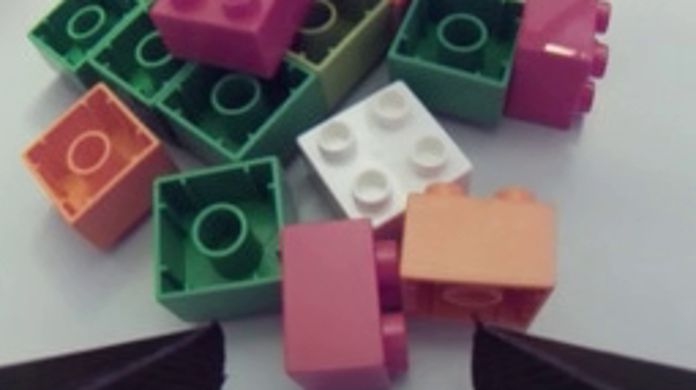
Q1. Of the green brick at pixel (216,205) and the orange brick at pixel (476,241), how many sit further right in the photo than the orange brick at pixel (476,241): none or one?
(1) one
(2) none
A1. 2

Q2. Turn this picture through a full turn: is the green brick at pixel (216,205) then on the left or right of it?
(1) left
(2) right
A2. 1

